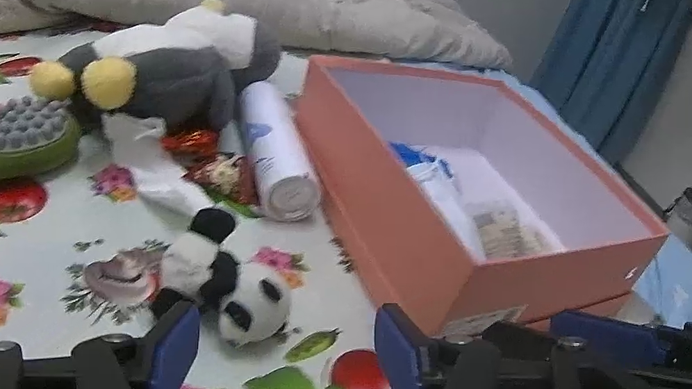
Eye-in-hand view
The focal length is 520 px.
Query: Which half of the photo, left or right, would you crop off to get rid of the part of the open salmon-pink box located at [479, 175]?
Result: Right.
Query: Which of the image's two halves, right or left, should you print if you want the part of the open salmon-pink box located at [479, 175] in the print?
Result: Right.
